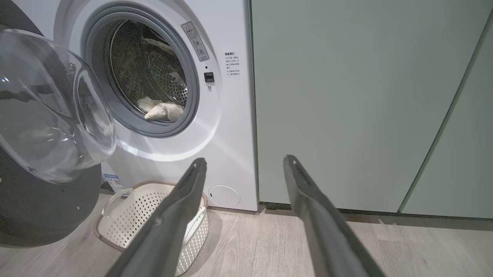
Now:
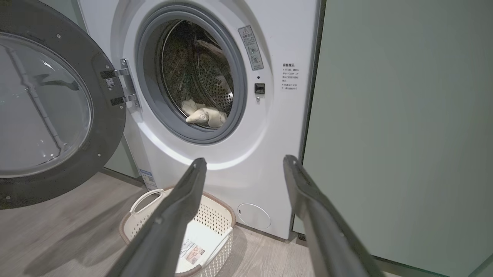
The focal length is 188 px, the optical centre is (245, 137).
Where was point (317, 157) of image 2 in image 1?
[267, 131]
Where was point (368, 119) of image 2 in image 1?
[299, 92]
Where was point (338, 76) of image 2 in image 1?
[270, 59]
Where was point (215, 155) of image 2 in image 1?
[178, 145]
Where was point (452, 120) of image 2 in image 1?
[360, 84]
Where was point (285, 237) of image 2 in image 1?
[255, 209]
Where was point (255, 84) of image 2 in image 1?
[205, 74]
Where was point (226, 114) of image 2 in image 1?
[183, 106]
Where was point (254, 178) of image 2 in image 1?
[218, 160]
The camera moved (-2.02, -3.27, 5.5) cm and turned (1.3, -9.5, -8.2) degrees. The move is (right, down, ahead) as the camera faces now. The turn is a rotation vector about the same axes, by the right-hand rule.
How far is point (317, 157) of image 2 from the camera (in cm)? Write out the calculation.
Match in image 1: (267, 131)
Lens distortion: small
Without the rotation = (267, 131) rotated by (-1.3, 9.5, 8.2) degrees = (300, 141)
Disparity in x = 300 − 317 = -17 px
Pixels from centre = 300 − 245 = 55 px
Depth = (focal length × move right − pixels from centre × move ahead) / disparity = (188 × (-2.02) − 55 × 5.5) / (-17) = (-379.76 − 302.5) / (-17) = -682.26 / (-17) = 40.1 cm
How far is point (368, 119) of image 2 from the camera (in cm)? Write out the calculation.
Match in image 1: (299, 92)
Lens distortion: small
Without the rotation = (299, 92) rotated by (-1.3, 9.5, 8.2) degrees = (340, 105)
Disparity in x = 340 − 368 = -28 px
Pixels from centre = 340 − 245 = 95 px
Depth = (focal length × move right − pixels from centre × move ahead) / disparity = (188 × (-2.02) − 95 × 5.5) / (-28) = (-379.76 − 522.5) / (-28) = -902.26 / (-28) = 32.2 cm
